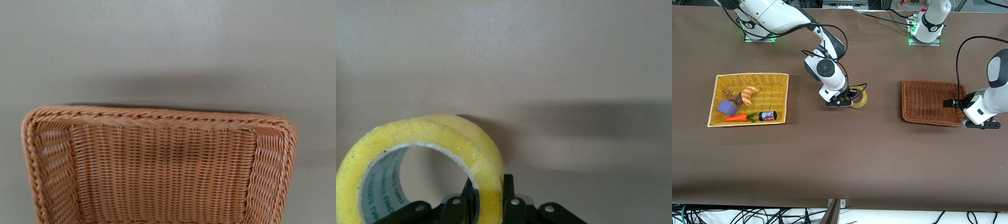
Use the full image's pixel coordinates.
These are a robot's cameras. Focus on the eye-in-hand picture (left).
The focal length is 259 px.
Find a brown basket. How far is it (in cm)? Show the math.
Location: (272, 172)
Edges: (30, 182), (287, 192)
Size in pixels = sqrt((287 - 30)**2 + (192 - 182)**2) = 257 px
Actual size ~ 34.1 cm
Distance from the camera = focal length * actual size / size in pixels = 259 * 34.1 / 257 = 34.4 cm
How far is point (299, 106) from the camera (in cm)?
37.8
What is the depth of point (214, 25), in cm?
33.4
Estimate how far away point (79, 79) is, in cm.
34.8
